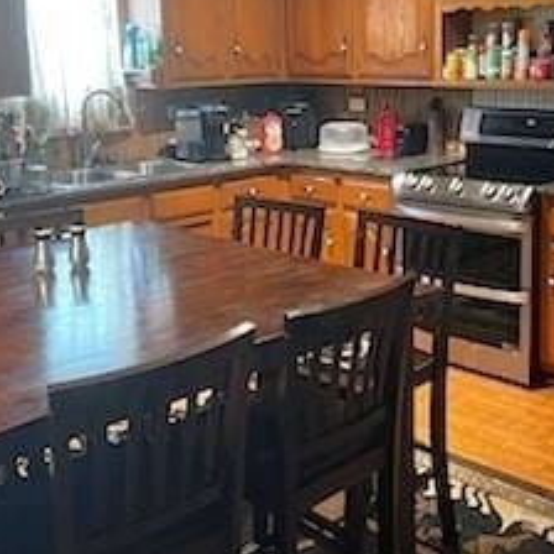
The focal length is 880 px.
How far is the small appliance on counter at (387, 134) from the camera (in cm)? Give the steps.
Endpoints: (388, 104), (386, 158)
Physical size ≈ 31.1 cm
Apparent size = √((388 - 386)² + (158 - 104)²) = 54 px
Distance from the camera = focal length · physical size / apparent size = 880 · 31.1 / 54 = 506.8 cm
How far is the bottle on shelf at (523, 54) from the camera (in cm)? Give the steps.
Endpoints: (525, 25), (520, 81)
Physical size ≈ 27.9 cm
Apparent size = √((525 - 520)² + (81 - 25)²) = 56 px
Distance from the camera = focal length · physical size / apparent size = 880 · 27.9 / 56 = 438.4 cm
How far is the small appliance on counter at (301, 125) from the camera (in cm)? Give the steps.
Endpoints: (299, 100), (299, 150)
Physical size ≈ 30.0 cm
Apparent size = 150 - 100 = 50 px
Distance from the camera = focal length · physical size / apparent size = 880 · 30.0 / 50 = 528.0 cm
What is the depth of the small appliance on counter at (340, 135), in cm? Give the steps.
Endpoints: (318, 137), (370, 138)
Physical size ≈ 30.3 cm
Apparent size = √((370 - 318)² + (138 - 137)²) = 52 px
Distance from the camera = focal length · physical size / apparent size = 880 · 30.3 / 52 = 512.8 cm
